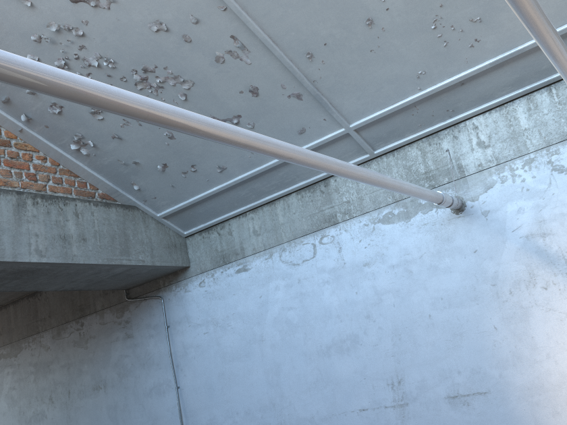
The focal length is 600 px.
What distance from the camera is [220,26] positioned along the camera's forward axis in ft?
14.9

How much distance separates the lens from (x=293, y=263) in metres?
6.04

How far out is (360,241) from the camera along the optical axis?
562cm

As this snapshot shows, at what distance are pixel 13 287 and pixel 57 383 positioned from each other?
2643 mm

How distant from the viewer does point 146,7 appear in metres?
4.44

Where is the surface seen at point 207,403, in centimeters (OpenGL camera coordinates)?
(-83, -208, -653)

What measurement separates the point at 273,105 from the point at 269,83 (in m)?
0.24

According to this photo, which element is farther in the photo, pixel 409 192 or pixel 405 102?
pixel 405 102

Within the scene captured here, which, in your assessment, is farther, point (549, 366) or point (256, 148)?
point (549, 366)

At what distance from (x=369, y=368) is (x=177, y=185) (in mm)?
2635

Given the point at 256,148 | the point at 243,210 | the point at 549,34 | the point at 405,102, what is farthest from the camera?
the point at 243,210

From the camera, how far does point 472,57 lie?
15.2ft

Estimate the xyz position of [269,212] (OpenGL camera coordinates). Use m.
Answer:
(-0.15, 0.00, -6.28)

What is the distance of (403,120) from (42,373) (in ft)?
20.3

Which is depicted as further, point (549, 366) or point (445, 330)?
point (445, 330)

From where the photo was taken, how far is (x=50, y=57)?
16.0 ft

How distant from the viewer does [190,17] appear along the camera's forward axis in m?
4.49

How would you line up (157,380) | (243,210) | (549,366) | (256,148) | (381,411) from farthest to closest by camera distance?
(157,380) → (243,210) → (381,411) → (549,366) → (256,148)

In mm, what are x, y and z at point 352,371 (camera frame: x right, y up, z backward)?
(635, -1475, -5549)

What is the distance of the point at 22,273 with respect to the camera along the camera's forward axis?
5566 millimetres

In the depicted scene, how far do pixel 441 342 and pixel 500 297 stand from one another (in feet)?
2.10

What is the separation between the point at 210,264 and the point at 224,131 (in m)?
4.23

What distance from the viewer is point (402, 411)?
206 inches
